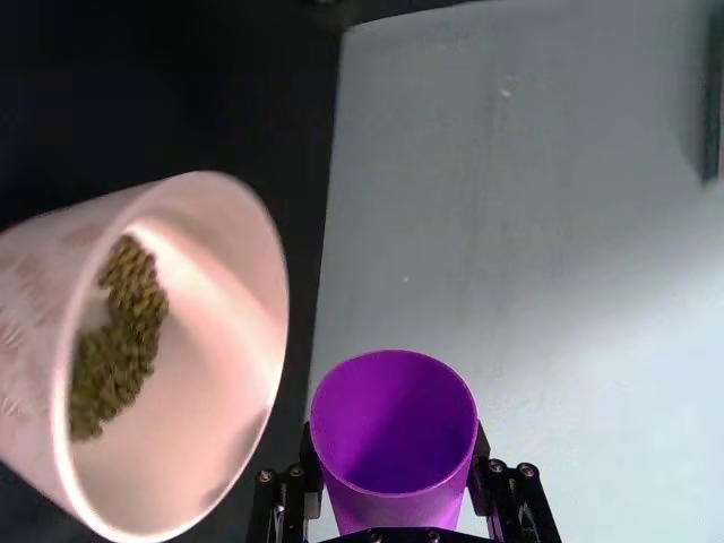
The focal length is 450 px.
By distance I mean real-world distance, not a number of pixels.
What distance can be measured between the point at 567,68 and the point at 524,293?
14.39 inches

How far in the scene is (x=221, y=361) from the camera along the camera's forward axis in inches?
8.89

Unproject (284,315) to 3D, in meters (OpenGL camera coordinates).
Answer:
(-0.040, -0.023, -0.235)

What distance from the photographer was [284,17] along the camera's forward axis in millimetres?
359

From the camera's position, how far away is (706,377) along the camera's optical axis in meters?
0.633

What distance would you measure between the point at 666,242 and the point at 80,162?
738 millimetres

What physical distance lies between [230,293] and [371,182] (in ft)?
1.900

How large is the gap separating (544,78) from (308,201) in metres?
0.510

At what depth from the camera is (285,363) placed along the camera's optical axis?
0.407 m

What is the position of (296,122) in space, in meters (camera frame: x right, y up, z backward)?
(-0.057, 0.133, -0.395)

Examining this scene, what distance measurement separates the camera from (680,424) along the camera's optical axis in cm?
63.8

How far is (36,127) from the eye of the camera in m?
0.178

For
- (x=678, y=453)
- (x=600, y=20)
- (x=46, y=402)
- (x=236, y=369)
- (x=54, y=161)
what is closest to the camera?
(x=46, y=402)

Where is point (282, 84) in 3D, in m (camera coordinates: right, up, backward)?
(-0.065, 0.154, -0.364)

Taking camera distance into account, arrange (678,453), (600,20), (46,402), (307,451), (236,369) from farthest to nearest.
(600,20) > (678,453) > (236,369) > (307,451) > (46,402)

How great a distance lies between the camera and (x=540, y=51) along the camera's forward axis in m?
0.715

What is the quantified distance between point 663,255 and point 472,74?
412mm

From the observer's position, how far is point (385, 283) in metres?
0.759

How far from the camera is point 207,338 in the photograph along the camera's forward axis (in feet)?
0.747

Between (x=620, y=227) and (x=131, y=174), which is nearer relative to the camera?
(x=131, y=174)

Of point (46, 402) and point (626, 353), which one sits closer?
point (46, 402)

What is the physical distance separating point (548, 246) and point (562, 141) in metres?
0.167

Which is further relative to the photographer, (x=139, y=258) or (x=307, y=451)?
(x=139, y=258)
